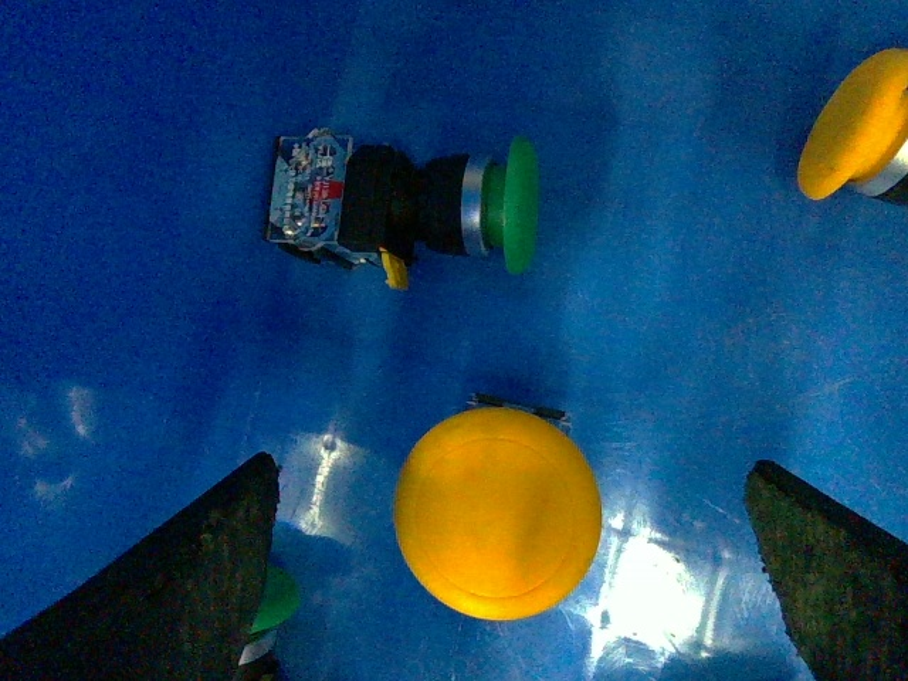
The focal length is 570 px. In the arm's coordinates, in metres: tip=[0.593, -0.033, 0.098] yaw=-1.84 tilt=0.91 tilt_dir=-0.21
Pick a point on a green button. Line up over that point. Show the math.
Green button: at (427, 199)
Spot straight below the gripper: (501, 468)
Error right in the image ≈ -0.018 m
Error up in the image ≈ 0.075 m
Image right, in the arm's axes = (cos(yaw), sin(yaw)) = (cos(-1.84), sin(-1.84)) = (-0.266, -0.964)
Image up, in the arm's axes = (-sin(yaw), cos(yaw)) = (0.964, -0.266)
Move = error right × image right + error up × image up = -0.018 × (-0.266, -0.964) + 0.075 × (0.964, -0.266) = (0.077, -0.003) m
Goal = tip + move = (0.593, -0.033) + (0.077, -0.003) = (0.670, -0.036) m
Length of the move = √(0.077² + (-0.003)²) = 0.077 m
Lined up already (within 0.02 m)? 0.077 ≥ 0.02, so no
